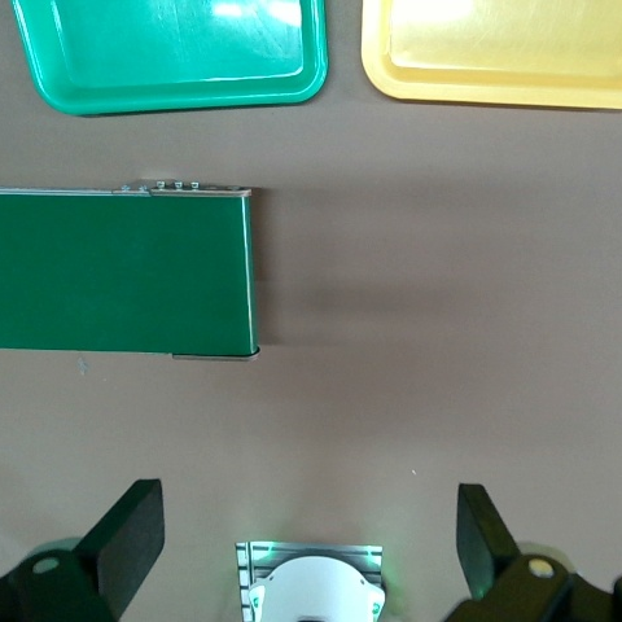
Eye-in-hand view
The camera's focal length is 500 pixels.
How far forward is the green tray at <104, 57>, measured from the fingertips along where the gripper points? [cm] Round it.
31cm
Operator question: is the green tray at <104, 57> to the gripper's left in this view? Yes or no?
Yes
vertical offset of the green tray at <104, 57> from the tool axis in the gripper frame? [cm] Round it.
Up by 25cm
